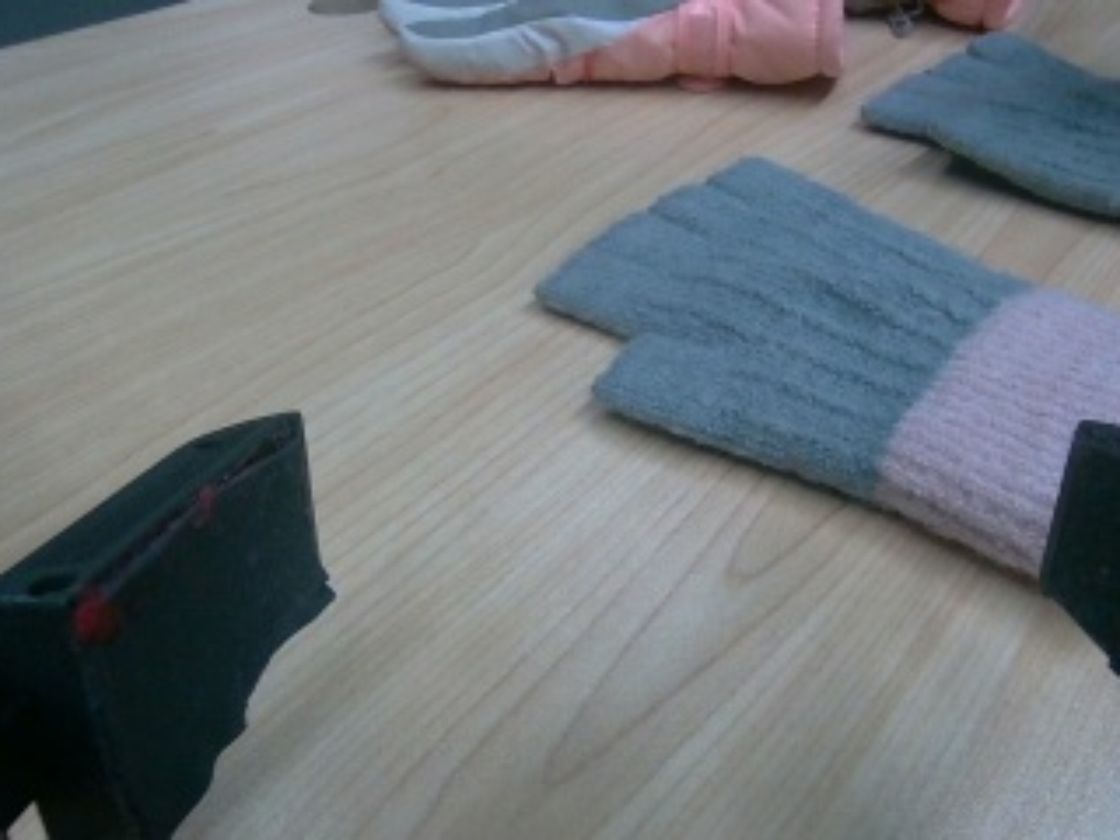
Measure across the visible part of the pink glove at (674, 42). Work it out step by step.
Actual size ≈ 17.8 cm
Opposite edges: (404, 42), (841, 42)
Size in the image = 841 - 404 = 437 px
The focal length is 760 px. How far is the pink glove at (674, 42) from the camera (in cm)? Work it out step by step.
Depth = focal length × actual size / size in the image = 760 × 17.8 / 437 = 31.0 cm
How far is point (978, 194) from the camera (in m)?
0.251
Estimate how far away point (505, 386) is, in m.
0.188
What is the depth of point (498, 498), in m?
0.162
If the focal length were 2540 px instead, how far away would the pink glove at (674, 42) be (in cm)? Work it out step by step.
Depth = focal length × actual size / size in the image = 2540 × 17.8 / 437 = 103.5 cm
